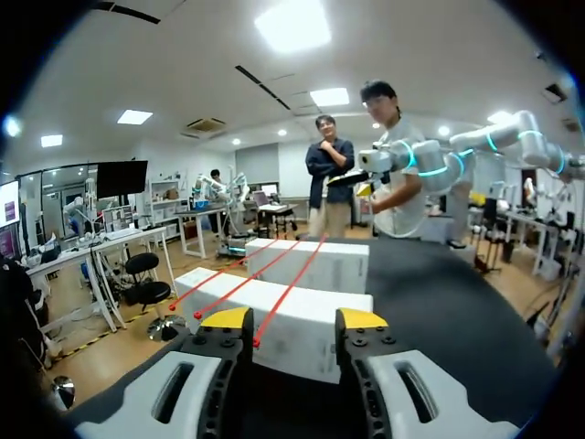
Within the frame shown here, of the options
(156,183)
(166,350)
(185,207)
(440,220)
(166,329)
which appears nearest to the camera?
(166,350)

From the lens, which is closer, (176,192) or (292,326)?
(292,326)

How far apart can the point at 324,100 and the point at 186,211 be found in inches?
121.32

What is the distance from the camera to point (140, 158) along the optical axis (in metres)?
3.24

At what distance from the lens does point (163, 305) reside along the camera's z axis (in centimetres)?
147.5

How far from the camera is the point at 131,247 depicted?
11.074ft

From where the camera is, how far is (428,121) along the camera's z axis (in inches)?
122.41

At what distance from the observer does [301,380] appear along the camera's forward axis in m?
0.20

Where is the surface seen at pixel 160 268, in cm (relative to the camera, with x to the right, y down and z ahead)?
(-210.7, 65.3, 240.4)

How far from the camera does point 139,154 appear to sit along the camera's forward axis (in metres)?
3.20

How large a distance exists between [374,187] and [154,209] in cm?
459.2

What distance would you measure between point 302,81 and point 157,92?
2.16 metres

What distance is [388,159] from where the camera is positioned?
0.52 meters

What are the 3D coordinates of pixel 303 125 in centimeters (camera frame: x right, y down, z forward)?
(16.5, -235.4, 411.1)

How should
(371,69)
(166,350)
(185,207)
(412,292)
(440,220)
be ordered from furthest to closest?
(185,207), (371,69), (440,220), (412,292), (166,350)

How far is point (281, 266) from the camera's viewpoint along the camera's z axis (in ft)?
1.39

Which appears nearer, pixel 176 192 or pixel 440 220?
pixel 440 220

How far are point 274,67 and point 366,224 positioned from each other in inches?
170.06

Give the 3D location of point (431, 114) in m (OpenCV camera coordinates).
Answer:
(2.877, -2.376, 2.862)

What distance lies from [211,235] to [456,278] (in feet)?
16.06

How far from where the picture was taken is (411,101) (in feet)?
8.22

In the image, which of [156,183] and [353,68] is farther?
[156,183]

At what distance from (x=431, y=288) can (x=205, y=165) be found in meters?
5.93
